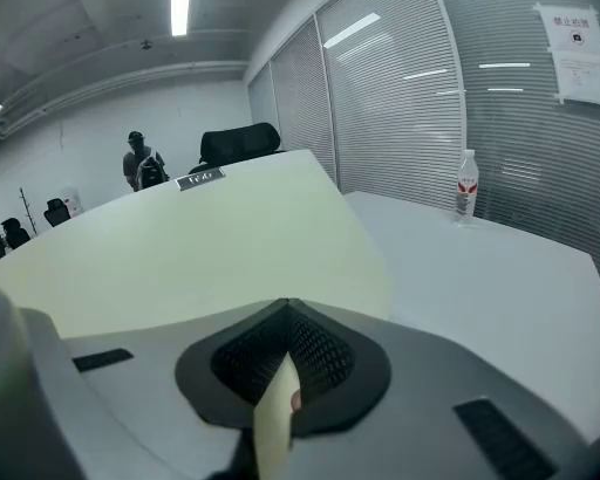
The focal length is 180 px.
Q1. Between the spot at (169, 75) and the spot at (380, 234), which is at greater depth?
A1. the spot at (169, 75)

Q2. nearer the camera? the spot at (445, 152) or the spot at (183, 132)
A2. the spot at (445, 152)

Q3. If you measured straight from the spot at (182, 108) to the spot at (172, 176) with a ruler, what would you get? Round it.
A3. 1.2 meters

Q4. What's the distance to the spot at (148, 120) from the camera position? Round it.
A4. 2.0 meters

Q5. How far is the spot at (172, 176) from me, looking through this camera? Round it.
A5. 2.5 meters

Q6. If I'm looking through this camera, how far away is the spot at (182, 108)? Round it.
A6. 2.2 meters

